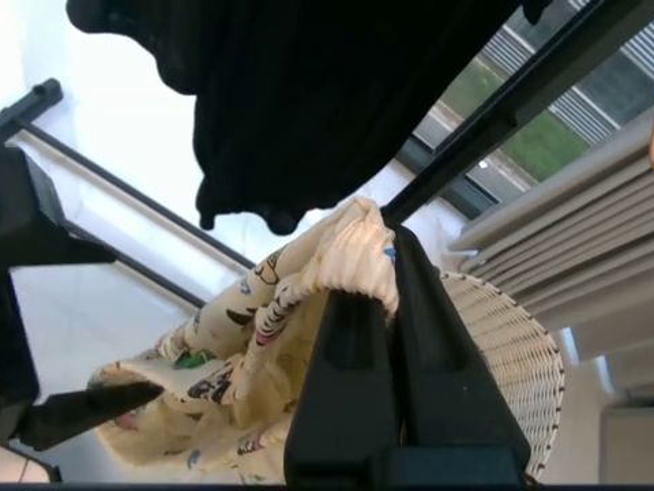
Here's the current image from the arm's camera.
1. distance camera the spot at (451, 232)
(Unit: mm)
About 1504mm
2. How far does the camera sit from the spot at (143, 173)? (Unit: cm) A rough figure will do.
About 107cm
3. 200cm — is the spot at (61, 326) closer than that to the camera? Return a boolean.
True
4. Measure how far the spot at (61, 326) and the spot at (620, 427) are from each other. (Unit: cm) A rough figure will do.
About 166cm
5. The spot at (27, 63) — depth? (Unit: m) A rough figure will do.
About 1.06m
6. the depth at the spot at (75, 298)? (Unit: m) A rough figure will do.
About 0.91m
